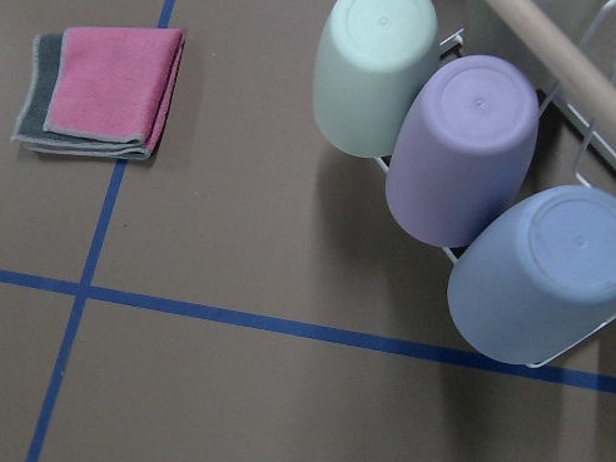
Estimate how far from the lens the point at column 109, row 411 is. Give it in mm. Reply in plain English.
In this image, the depth of the point at column 109, row 411 is roughly 429 mm.
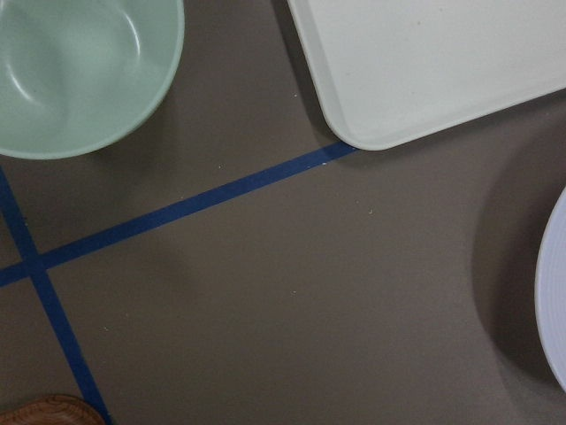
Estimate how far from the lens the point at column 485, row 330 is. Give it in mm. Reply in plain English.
In this image, the depth of the point at column 485, row 330 is roughly 286 mm.
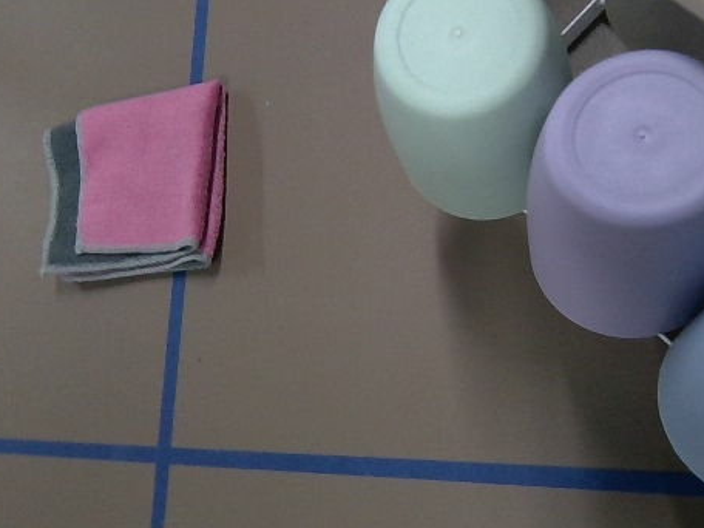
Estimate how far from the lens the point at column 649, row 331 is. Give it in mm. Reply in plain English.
In this image, the depth of the point at column 649, row 331 is roughly 253 mm.
